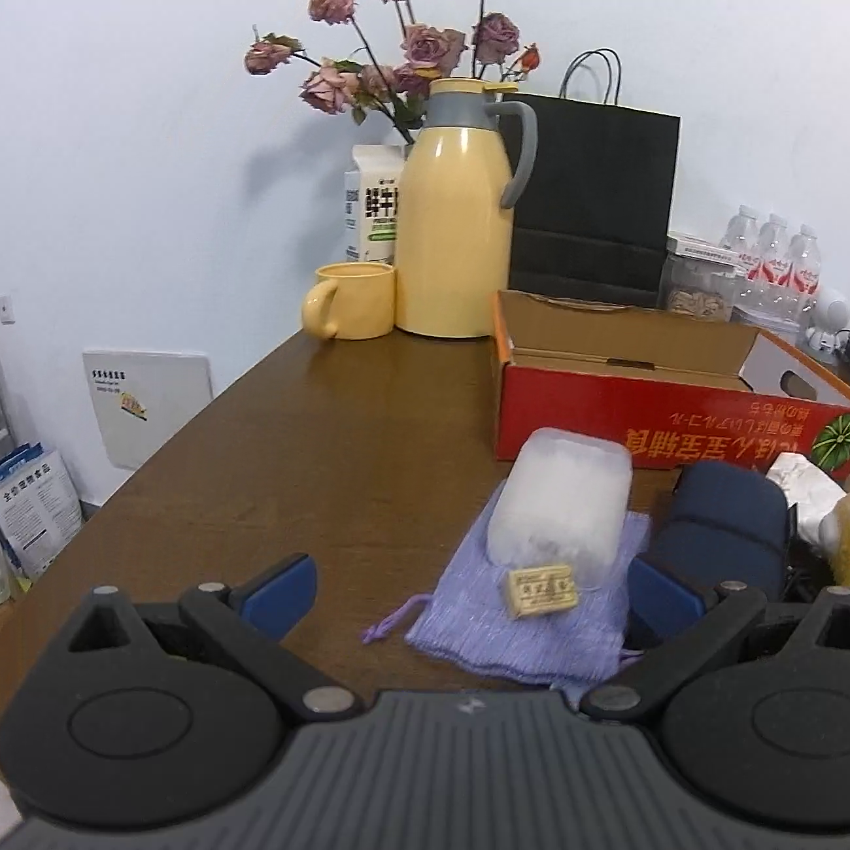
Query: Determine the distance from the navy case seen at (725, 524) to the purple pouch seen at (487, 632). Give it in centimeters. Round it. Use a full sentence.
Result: The Euclidean distance from the navy case seen at (725, 524) to the purple pouch seen at (487, 632) measures 13 centimeters.
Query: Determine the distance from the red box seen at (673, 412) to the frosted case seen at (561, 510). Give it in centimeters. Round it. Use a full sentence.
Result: The Euclidean distance from the red box seen at (673, 412) to the frosted case seen at (561, 510) measures 14 centimeters.
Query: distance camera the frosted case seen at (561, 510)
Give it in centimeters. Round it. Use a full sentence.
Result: The range from the camera to the frosted case seen at (561, 510) is 23 centimeters.
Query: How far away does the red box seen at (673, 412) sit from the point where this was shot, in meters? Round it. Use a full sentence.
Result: Measured from the camera, the red box seen at (673, 412) is 0.31 meters away.
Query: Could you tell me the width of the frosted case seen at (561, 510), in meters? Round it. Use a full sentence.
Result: Side to side, the width of the frosted case seen at (561, 510) is about 0.06 meters.
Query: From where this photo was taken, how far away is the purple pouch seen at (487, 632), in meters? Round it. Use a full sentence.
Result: Seen from the camera, the purple pouch seen at (487, 632) lies at a depth of 0.20 meters.
